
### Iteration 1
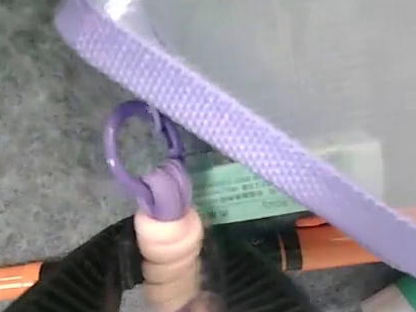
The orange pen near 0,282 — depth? 0.130 m
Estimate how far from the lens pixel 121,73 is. 0.083 m
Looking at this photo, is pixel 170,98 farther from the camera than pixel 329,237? no

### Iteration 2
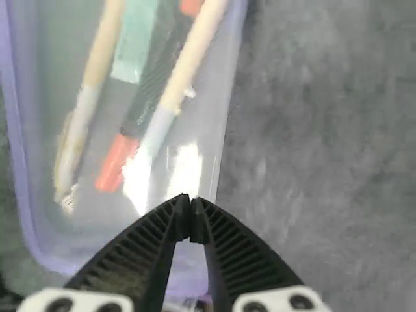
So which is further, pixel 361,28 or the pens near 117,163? the pens near 117,163
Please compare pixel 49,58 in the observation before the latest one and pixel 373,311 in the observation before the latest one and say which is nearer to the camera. pixel 49,58 in the observation before the latest one
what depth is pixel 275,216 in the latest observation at 0.202 m
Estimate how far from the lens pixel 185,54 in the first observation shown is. 0.117 m
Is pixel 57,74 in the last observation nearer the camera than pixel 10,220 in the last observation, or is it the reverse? pixel 57,74 in the last observation
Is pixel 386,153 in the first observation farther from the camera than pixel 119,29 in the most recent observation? no
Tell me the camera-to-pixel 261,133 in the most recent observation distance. 0.184 m
